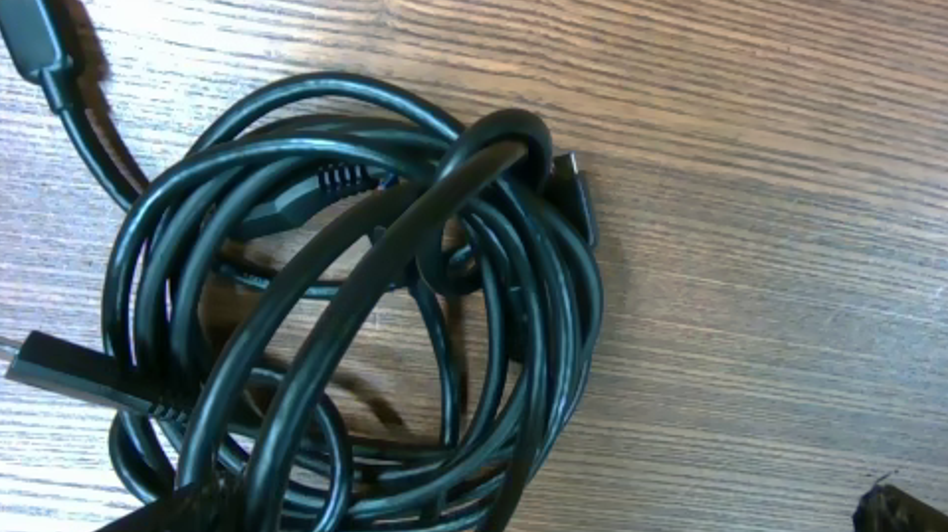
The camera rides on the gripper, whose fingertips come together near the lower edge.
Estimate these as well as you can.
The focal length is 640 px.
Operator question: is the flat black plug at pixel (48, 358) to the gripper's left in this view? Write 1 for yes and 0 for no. 1
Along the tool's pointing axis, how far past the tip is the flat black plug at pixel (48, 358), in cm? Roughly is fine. around 5 centimeters
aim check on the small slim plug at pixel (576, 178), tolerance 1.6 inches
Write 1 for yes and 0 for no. 1
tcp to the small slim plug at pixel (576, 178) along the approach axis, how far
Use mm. around 99 millimeters
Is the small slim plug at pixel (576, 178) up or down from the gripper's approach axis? up
